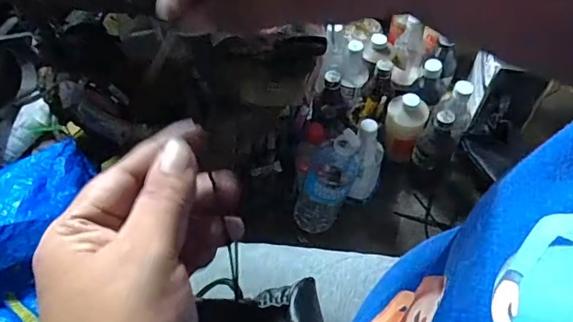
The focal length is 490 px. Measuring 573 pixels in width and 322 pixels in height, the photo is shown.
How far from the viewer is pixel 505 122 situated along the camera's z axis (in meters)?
0.879

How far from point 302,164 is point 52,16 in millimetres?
440

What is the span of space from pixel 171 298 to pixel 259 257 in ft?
0.934

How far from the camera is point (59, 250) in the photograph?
182 mm

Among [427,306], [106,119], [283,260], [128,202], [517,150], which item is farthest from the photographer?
[517,150]

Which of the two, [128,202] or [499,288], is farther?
[128,202]

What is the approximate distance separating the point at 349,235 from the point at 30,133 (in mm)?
618

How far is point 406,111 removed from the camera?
2.884 feet

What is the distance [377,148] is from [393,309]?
0.611 metres

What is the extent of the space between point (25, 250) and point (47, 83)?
253 mm

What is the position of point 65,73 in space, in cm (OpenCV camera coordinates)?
(-33.2, -13.2, 73.3)

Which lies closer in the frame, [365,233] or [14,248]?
[14,248]

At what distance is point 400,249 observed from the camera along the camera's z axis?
2.879ft

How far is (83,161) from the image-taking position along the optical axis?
0.793 metres

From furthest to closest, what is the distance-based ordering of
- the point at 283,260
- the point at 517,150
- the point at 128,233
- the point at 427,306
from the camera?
the point at 517,150 > the point at 283,260 > the point at 427,306 > the point at 128,233

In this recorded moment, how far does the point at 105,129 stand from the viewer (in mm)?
693

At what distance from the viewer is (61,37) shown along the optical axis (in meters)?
0.689

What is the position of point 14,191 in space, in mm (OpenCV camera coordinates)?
(-404, 45, 725)

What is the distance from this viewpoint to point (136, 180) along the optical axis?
21.3 cm

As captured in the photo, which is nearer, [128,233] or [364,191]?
[128,233]

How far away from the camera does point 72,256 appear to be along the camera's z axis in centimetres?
17.8

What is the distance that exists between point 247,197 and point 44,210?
1.045ft

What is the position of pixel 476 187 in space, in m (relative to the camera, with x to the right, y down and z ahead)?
(0.359, 0.051, 0.923)
